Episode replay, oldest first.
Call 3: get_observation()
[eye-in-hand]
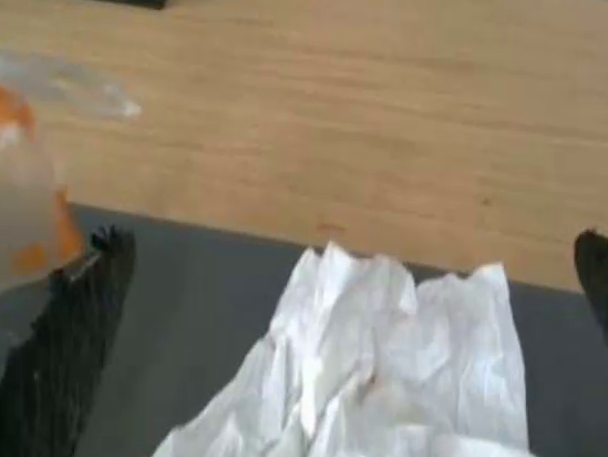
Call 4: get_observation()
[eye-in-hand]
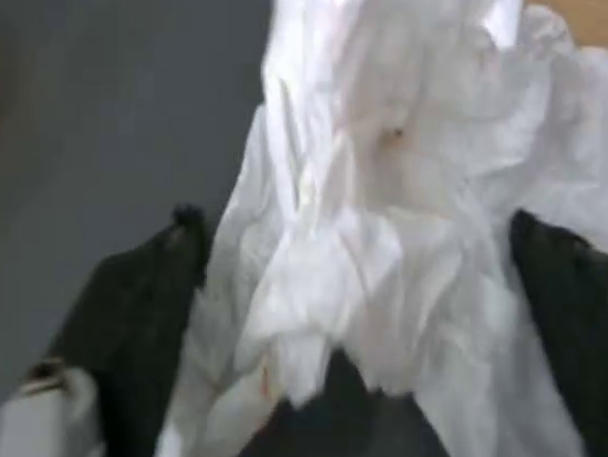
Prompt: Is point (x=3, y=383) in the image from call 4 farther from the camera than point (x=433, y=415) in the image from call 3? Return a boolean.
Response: false

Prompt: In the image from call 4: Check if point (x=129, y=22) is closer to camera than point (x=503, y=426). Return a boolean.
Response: false

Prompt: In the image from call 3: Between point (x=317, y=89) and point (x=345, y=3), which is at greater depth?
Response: point (x=345, y=3)

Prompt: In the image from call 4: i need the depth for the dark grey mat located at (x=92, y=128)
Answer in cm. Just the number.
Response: 13.5

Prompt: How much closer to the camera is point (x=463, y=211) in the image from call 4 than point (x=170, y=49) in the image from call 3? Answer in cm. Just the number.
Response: 21.4

